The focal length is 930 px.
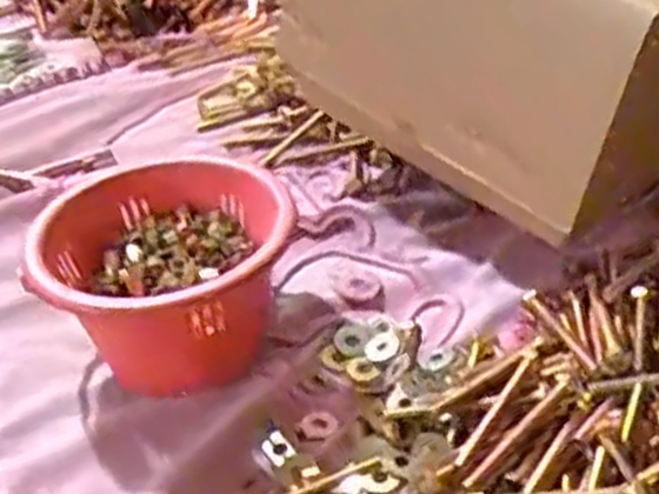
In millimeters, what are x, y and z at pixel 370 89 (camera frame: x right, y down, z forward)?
(37, -142, 837)

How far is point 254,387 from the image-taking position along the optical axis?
2.095 ft

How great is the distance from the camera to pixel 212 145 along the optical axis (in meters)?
0.888

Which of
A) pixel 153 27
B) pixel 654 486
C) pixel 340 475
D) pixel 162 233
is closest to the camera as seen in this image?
pixel 654 486

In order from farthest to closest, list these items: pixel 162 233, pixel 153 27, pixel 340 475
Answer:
pixel 153 27 → pixel 162 233 → pixel 340 475

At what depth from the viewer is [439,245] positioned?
742 millimetres

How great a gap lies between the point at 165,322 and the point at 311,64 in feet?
1.072

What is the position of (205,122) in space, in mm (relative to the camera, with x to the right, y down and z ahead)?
(-123, -123, 926)

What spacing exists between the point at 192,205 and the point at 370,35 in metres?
0.236

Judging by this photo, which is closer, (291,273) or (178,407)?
(178,407)

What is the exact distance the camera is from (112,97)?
967 millimetres

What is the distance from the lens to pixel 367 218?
769 mm

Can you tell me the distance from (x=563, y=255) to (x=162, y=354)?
0.309 m

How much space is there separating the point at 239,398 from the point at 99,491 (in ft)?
0.350

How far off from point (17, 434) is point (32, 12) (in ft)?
2.167

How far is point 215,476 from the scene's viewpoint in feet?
1.905

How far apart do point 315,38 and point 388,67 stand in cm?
7.1

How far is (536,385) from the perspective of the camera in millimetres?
578

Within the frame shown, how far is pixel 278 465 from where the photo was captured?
0.598 meters

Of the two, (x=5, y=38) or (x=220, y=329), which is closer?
(x=220, y=329)

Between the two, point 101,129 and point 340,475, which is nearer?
point 340,475

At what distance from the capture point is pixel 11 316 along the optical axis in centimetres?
71.9

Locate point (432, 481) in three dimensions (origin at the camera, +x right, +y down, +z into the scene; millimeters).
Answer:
(60, 136, 536)
